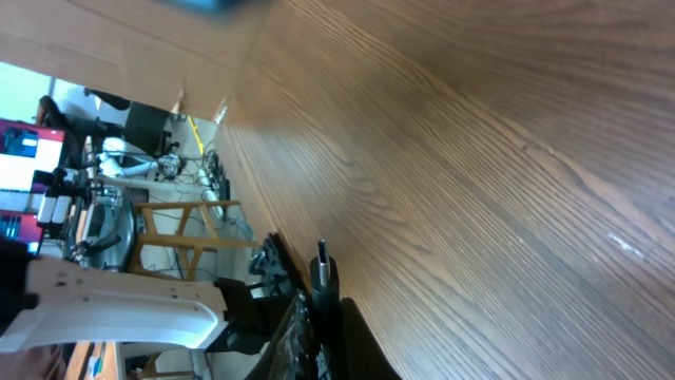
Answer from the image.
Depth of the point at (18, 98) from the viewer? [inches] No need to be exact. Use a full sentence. The distance from the camera to the point at (18, 98) is 113 in.
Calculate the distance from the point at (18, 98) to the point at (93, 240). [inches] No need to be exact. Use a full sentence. The point at (93, 240) lies at a distance from the point at (18, 98) of about 75 in.
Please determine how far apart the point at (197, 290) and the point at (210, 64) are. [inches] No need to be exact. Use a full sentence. The point at (197, 290) and the point at (210, 64) are 22 in apart.
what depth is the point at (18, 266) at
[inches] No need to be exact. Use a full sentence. The distance between the lens and the point at (18, 266) is 11 in.
